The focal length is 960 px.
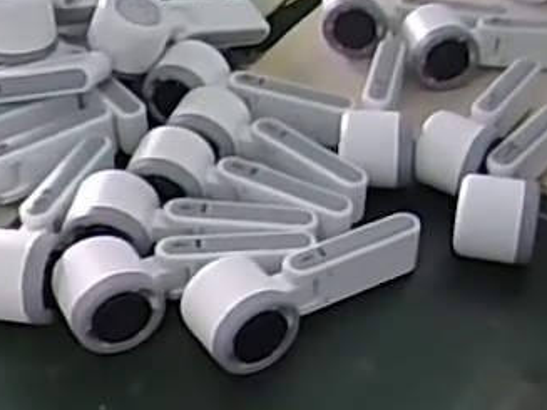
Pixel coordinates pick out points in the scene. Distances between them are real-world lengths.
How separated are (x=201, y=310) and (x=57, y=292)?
0.094 metres

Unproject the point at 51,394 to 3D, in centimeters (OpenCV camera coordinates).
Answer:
(-13.5, 11.5, 59.6)

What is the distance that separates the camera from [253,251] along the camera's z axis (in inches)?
24.49

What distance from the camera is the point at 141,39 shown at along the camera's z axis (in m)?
0.772

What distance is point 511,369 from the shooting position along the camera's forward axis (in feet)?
1.969

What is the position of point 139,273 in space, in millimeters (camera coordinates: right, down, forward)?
(-84, 43, 613)

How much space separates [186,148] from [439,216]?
0.636 ft

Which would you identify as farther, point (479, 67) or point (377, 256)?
point (479, 67)

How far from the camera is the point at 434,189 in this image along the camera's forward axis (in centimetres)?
71.3

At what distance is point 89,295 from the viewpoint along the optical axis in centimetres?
59.7

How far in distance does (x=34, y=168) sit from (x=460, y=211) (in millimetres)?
312

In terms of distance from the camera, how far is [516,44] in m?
0.817

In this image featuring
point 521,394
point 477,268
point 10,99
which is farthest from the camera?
point 10,99

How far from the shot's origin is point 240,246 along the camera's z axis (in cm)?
63.9

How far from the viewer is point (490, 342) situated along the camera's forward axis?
0.625m

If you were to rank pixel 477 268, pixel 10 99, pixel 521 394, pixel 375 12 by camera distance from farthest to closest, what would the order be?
pixel 375 12 → pixel 10 99 → pixel 477 268 → pixel 521 394

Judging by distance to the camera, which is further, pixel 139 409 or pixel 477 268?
pixel 477 268

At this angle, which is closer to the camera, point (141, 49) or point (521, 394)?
point (521, 394)

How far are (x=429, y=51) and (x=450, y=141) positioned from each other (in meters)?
0.137

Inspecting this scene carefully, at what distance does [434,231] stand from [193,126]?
0.197 metres

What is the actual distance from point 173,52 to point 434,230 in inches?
10.14

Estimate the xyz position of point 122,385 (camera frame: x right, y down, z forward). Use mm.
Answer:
(-93, 112, 603)

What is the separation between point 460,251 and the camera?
0.664 meters
